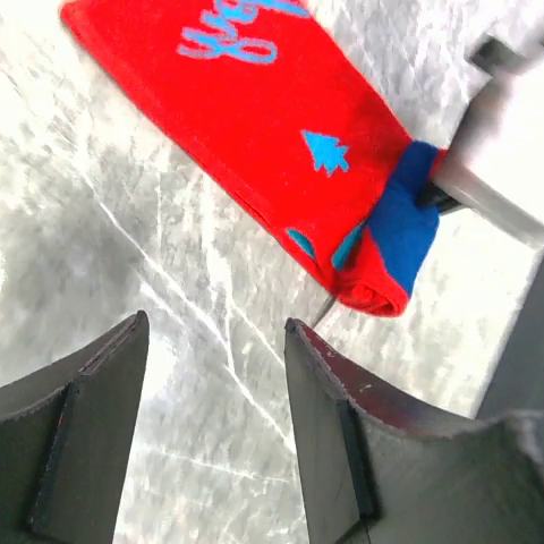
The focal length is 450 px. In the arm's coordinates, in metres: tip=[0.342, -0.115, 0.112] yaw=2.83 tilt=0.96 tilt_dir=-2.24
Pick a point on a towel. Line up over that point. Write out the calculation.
Towel: at (246, 82)
Going straight down, the gripper lands at: (135, 304)
Error right in the image ≈ 0.063 m
Error up in the image ≈ 0.133 m
Image right, in the arm's axes = (cos(yaw), sin(yaw)) = (cos(2.83), sin(2.83)) = (-0.952, 0.307)
Image up, in the arm's axes = (-sin(yaw), cos(yaw)) = (-0.307, -0.952)
Move = error right × image right + error up × image up = 0.063 × (-0.952, 0.307) + 0.133 × (-0.307, -0.952) = (-0.101, -0.107) m
Target = tip + move = (0.342, -0.115) + (-0.101, -0.107) = (0.241, -0.222) m
Length of the move = √((-0.101)² + (-0.107)²) = 0.147 m
Lined up to begin with (within 0.02 m)? 0.147 ≥ 0.02, so no
